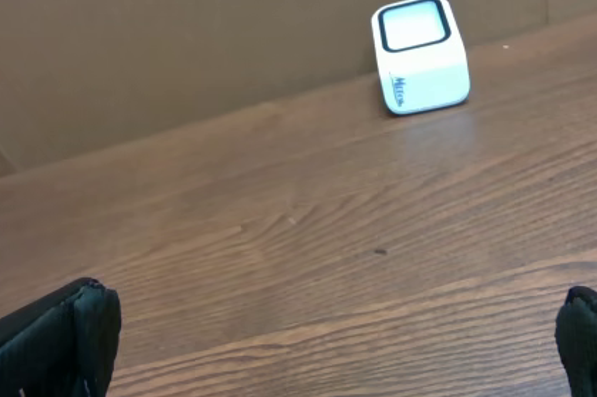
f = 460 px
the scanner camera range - 47.4 cm
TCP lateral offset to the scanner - right: 8.7 cm
